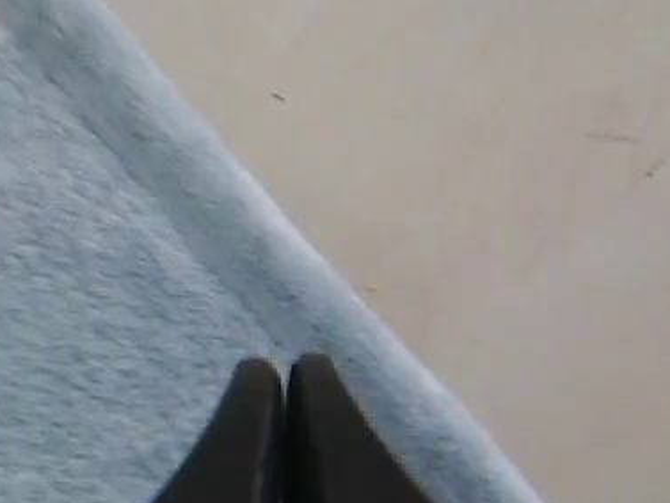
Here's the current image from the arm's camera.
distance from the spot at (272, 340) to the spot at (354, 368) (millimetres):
22
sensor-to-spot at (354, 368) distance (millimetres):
220
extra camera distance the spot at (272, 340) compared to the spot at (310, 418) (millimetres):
124
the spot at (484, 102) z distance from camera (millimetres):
224
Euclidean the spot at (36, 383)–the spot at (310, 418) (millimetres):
150
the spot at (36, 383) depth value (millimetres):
229
